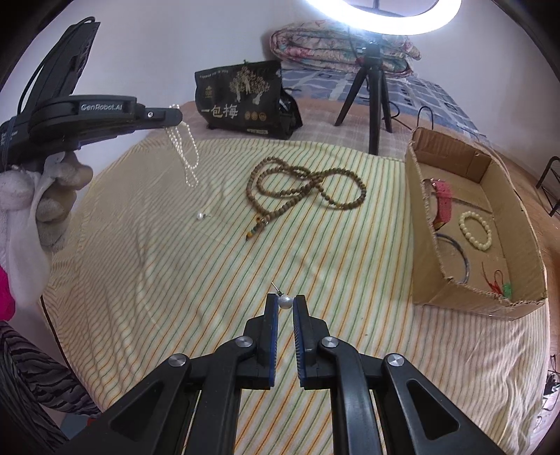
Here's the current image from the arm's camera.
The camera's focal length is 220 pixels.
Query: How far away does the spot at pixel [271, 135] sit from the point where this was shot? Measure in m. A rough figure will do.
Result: 0.36 meters
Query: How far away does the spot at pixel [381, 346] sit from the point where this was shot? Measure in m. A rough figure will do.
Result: 0.15 meters
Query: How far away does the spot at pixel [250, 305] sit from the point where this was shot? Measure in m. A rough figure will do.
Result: 0.19 meters
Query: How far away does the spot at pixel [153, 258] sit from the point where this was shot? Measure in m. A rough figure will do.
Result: 0.23 meters
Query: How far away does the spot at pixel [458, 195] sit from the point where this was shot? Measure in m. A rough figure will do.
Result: 0.23 meters
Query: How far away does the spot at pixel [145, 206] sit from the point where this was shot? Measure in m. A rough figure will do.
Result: 0.29 meters
